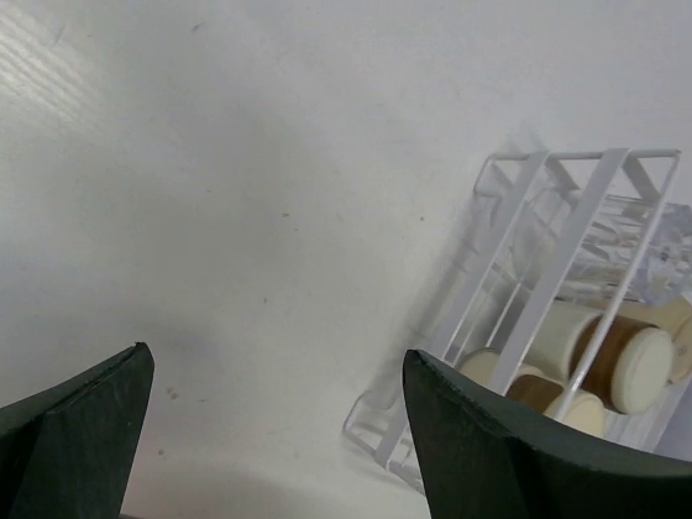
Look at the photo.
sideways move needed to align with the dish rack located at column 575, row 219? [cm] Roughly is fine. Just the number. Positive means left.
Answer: -18
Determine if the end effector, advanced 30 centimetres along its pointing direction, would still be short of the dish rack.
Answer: No
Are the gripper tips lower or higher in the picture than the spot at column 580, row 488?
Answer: Higher
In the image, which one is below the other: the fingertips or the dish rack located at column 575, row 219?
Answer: The fingertips
